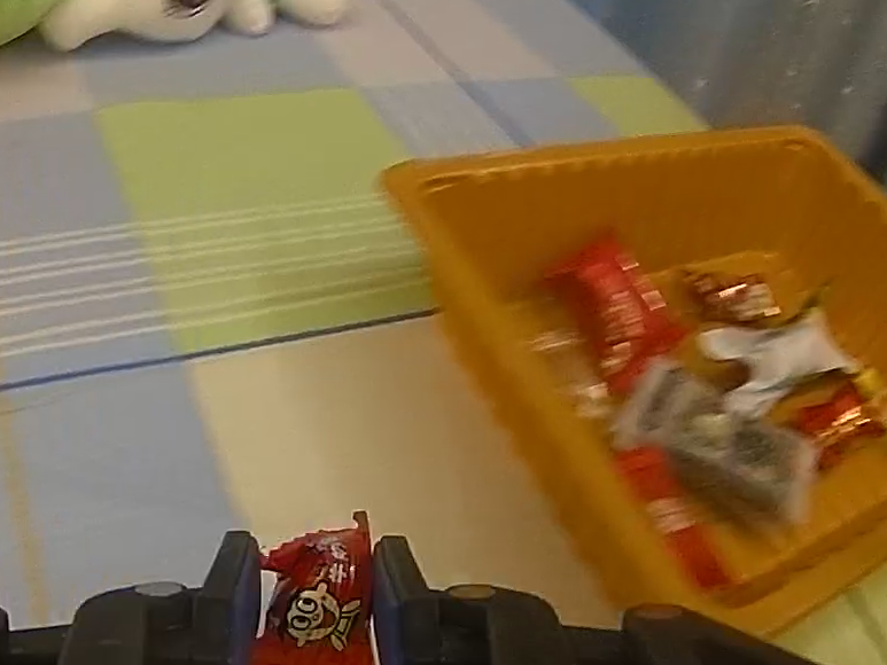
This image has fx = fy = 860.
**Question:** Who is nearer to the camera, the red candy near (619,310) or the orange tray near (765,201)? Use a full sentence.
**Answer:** Of the red candy near (619,310) and the orange tray near (765,201), the lower depth value goes to the red candy.

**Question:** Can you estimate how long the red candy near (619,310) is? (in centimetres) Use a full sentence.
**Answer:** In the real world, the longest dimension of the red candy near (619,310) is about 5.5 cm.

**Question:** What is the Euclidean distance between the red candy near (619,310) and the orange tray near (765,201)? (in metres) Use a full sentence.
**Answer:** The direct distance between the red candy near (619,310) and the orange tray near (765,201) works out to 0.149 m.

